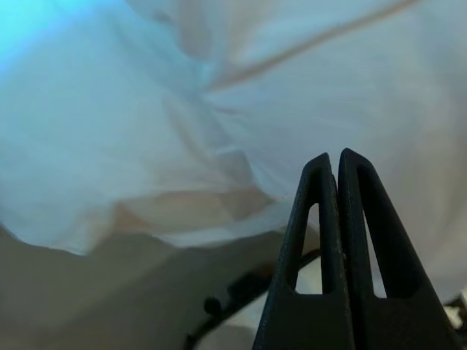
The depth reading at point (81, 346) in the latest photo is 82.1cm.
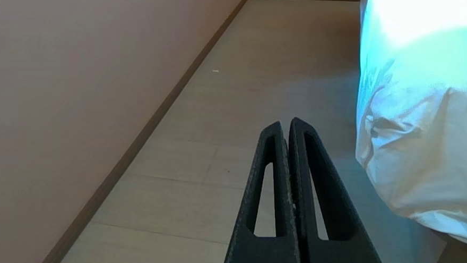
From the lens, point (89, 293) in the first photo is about 83.9cm away.
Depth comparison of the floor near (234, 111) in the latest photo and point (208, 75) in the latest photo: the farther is point (208, 75) in the latest photo.
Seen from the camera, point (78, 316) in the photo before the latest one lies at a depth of 82.9cm.
